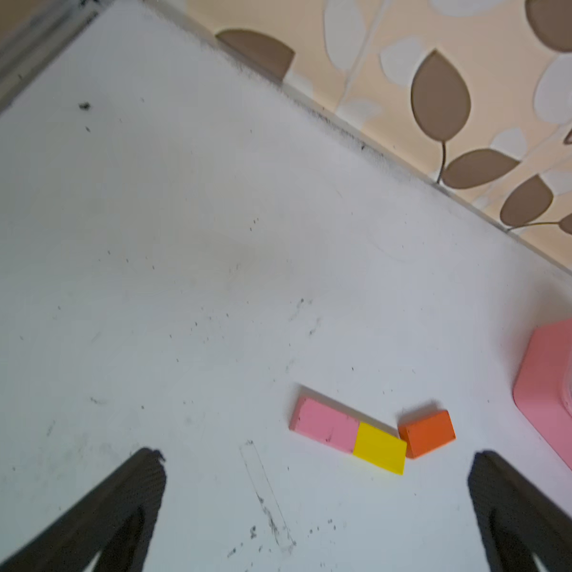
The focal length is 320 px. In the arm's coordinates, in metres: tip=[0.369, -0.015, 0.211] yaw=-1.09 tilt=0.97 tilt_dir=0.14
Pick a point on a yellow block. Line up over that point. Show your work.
Yellow block: pixel (379, 447)
Going straight down, the gripper lands at: (212, 448)
Offset right in the picture ≈ 0.149 m
Offset up in the picture ≈ -0.001 m
Picture right, in the arm's axes = (cos(yaw), sin(yaw)) = (cos(-1.09), sin(-1.09)) = (0.462, -0.887)
Picture up, in the arm's axes = (-sin(yaw), cos(yaw)) = (0.887, 0.462)
Move = offset right * picture right + offset up * picture up = 0.149 * (0.462, -0.887) + (-0.001) * (0.887, 0.462) = (0.068, -0.133) m
Goal = tip + move = (0.369, -0.015) + (0.068, -0.133) = (0.437, -0.148) m
Length of the move = sqrt(0.068^2 + (-0.133)^2) = 0.149 m
Lined up to begin with (within 0.02 m)? 0.149 >= 0.02, so no
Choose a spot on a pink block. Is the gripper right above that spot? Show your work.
Pink block: pixel (318, 422)
Going straight down, the gripper lands at: (212, 448)
Offset right in the picture ≈ 0.085 m
Offset up in the picture ≈ 0.019 m
Picture right, in the arm's axes = (cos(yaw), sin(yaw)) = (cos(-1.09), sin(-1.09)) = (0.462, -0.887)
Picture up, in the arm's axes = (-sin(yaw), cos(yaw)) = (0.887, 0.462)
Move = offset right * picture right + offset up * picture up = 0.085 * (0.462, -0.887) + 0.019 * (0.887, 0.462) = (0.056, -0.067) m
Goal = tip + move = (0.369, -0.015) + (0.056, -0.067) = (0.425, -0.082) m
Length of the move = sqrt(0.056^2 + (-0.067)^2) = 0.087 m
Lined up (within 0.02 m)? 0.087 >= 0.02, so no
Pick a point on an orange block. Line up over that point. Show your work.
Orange block: pixel (426, 434)
Going straight down, the gripper lands at: (212, 448)
Offset right in the picture ≈ 0.207 m
Offset up in the picture ≈ 0.010 m
Picture right, in the arm's axes = (cos(yaw), sin(yaw)) = (cos(-1.09), sin(-1.09)) = (0.462, -0.887)
Picture up, in the arm's axes = (-sin(yaw), cos(yaw)) = (0.887, 0.462)
Move = offset right * picture right + offset up * picture up = 0.207 * (0.462, -0.887) + 0.010 * (0.887, 0.462) = (0.105, -0.179) m
Goal = tip + move = (0.369, -0.015) + (0.105, -0.179) = (0.474, -0.194) m
Length of the move = sqrt(0.105^2 + (-0.179)^2) = 0.208 m
Lined up to begin with (within 0.02 m)? 0.208 >= 0.02, so no
